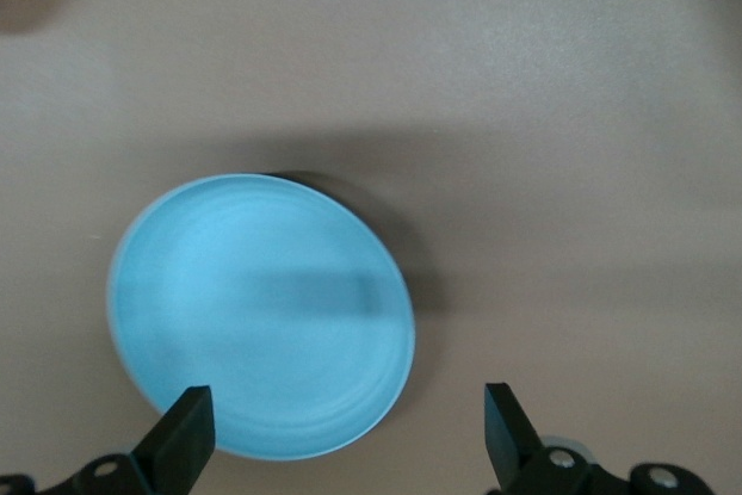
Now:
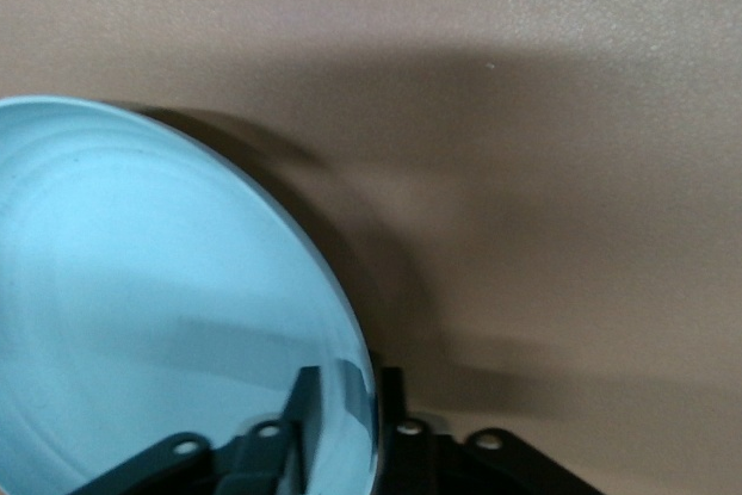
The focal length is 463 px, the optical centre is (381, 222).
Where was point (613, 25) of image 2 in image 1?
[485, 105]
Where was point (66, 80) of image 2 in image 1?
[206, 164]
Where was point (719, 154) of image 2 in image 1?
[540, 153]
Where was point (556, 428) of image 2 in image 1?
[501, 304]
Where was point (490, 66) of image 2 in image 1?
[435, 128]
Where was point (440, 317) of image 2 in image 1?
[431, 256]
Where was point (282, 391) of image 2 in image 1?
[350, 319]
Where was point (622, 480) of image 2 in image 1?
[538, 325]
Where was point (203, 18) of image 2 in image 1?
[288, 123]
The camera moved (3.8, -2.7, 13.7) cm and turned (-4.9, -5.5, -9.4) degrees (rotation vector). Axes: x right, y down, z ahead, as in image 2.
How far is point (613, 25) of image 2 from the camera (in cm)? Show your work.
Same point in image 1: (485, 105)
Lens distortion: small
With the camera's turn undone = (485, 105) rotated by (4.9, 5.5, 9.4) degrees = (558, 81)
Disparity in y = 81 - 25 = 56 px
Pixels from centre = 81 - 222 = -141 px
Depth = (focal length * move down - pixels from centre * move ahead) / disparity = (463 * (-2.7) - (-141) * 13.7) / 56 = (-1250.1 - (-1931.7)) / 56 = 681.6 / 56 = 12.2 cm
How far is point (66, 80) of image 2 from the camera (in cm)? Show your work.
Same point in image 1: (206, 164)
Lens distortion: small
With the camera's turn undone = (206, 164) rotated by (4.9, 5.5, 9.4) degrees = (267, 102)
Disparity in x = 267 - 66 = 201 px
Pixels from centre = 267 - 381 = -114 px
Depth = (focal length * move right - pixels from centre * move ahead) / disparity = (463 * 3.8 - (-114) * 13.7) / 201 = (1759.4 - (-1561.8)) / 201 = 3321.2 / 201 = 16.5 cm
